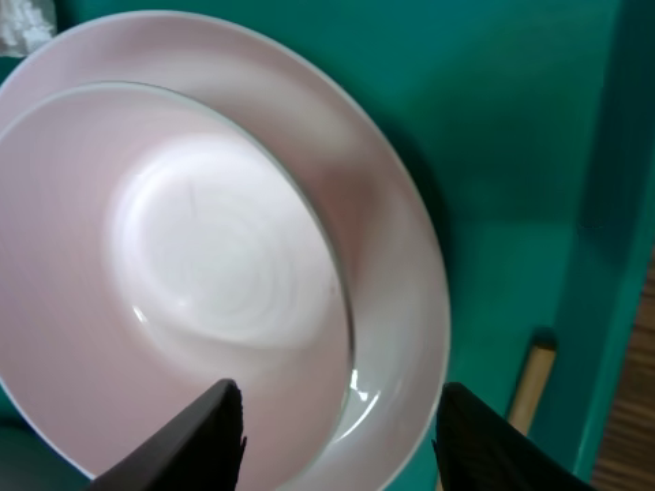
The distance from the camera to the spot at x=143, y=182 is 162 mm.
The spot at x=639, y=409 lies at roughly 138 mm from the camera.
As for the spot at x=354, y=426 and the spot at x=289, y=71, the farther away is the spot at x=354, y=426.
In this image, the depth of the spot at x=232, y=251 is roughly 157 mm.
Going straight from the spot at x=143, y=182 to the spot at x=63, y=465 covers 148 mm.
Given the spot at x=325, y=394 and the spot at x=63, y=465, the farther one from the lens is the spot at x=63, y=465.
